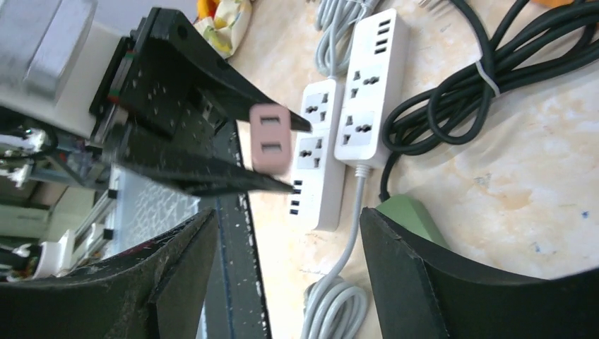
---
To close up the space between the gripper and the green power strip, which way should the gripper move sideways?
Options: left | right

right

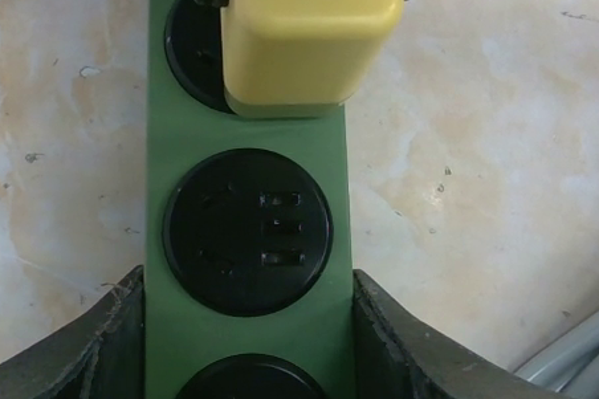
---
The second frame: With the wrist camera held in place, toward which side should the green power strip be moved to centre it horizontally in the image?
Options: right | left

right

